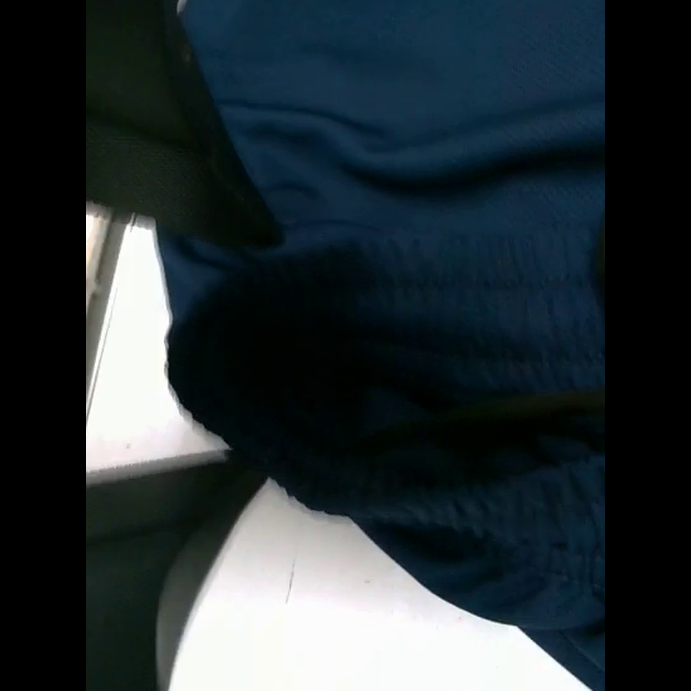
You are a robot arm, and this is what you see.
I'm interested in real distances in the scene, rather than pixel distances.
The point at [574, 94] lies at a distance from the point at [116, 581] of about 18 centimeters.
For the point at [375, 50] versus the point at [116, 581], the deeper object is the point at [375, 50].
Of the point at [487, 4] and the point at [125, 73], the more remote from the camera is the point at [487, 4].
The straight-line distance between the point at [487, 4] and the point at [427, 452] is 16 centimeters.
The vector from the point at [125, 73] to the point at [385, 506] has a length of 11 centimeters.
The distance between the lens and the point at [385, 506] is 13 centimeters.
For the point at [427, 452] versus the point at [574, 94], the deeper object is the point at [574, 94].
